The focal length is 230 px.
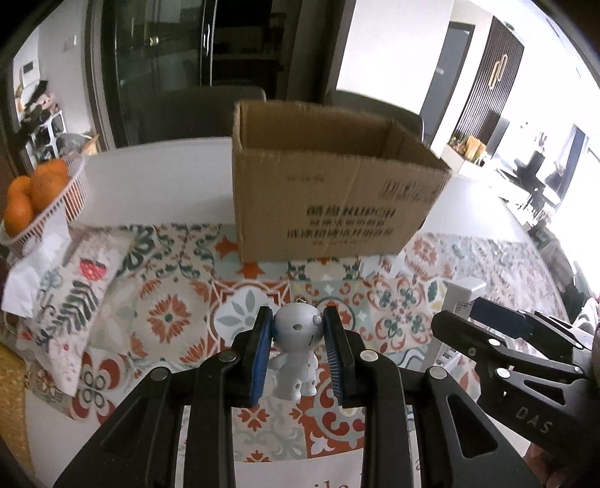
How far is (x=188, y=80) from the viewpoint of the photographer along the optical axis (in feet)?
3.170

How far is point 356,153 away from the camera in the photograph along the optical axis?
1.072 ft

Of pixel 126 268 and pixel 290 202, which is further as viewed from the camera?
pixel 126 268

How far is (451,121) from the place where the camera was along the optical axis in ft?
6.306

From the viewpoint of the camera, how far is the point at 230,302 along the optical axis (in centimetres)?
24.2

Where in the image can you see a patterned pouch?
(75, 300)

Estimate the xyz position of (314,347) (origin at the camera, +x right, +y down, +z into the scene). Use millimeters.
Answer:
(9, 46, 111)

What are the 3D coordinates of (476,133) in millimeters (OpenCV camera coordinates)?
(2184, -1482, 1877)

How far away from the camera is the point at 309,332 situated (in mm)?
107

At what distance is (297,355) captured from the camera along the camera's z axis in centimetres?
10.6

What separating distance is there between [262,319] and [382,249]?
0.239 meters

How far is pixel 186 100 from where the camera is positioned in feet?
1.470

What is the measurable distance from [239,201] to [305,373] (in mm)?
149

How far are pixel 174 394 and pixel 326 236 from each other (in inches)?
8.62

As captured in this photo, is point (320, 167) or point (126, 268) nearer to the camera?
point (320, 167)

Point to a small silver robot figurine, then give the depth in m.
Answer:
(296, 349), 0.106 m

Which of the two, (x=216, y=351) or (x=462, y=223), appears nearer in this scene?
(x=216, y=351)

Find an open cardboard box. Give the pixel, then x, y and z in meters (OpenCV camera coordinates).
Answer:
(330, 187), at (0.029, -0.060, 0.197)

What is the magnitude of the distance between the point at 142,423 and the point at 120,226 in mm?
346

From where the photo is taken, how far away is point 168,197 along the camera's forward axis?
1.096 feet
